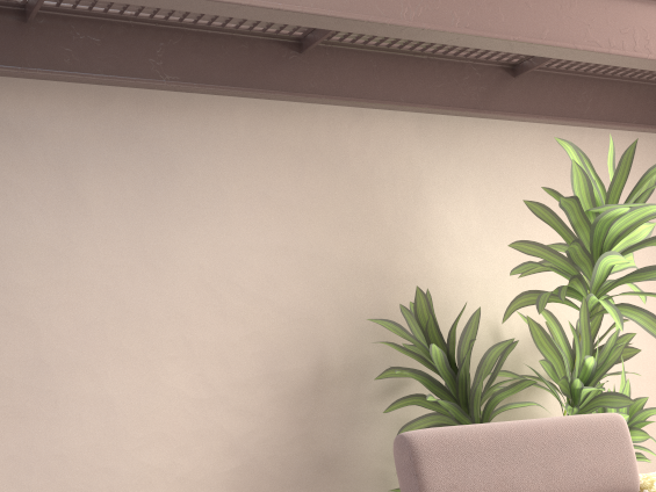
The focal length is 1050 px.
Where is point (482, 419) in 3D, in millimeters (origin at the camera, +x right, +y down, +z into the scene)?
(504, 549, 3445)

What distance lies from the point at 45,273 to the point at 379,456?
49.6 inches

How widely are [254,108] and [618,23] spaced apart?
1.18 metres

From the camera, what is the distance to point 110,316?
338cm

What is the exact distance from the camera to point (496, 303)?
13.3 ft

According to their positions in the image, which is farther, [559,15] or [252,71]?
[252,71]

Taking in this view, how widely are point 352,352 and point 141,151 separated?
0.93 m

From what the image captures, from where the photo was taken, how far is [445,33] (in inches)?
126

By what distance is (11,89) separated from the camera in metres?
3.38

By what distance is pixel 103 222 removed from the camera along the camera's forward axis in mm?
3429

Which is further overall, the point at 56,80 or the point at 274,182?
the point at 274,182

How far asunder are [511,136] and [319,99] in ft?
2.68

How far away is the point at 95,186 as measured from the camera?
3438 mm

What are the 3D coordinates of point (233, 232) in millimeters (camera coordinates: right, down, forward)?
(-304, -35, 3614)

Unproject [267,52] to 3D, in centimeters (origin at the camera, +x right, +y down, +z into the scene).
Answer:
(-19, -59, 376)

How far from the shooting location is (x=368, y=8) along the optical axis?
313 centimetres

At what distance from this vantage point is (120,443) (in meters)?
3.32

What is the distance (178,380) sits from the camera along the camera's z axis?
3.44m

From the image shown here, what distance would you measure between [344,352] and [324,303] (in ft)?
0.58

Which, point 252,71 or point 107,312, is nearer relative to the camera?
point 107,312

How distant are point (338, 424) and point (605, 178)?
5.07ft
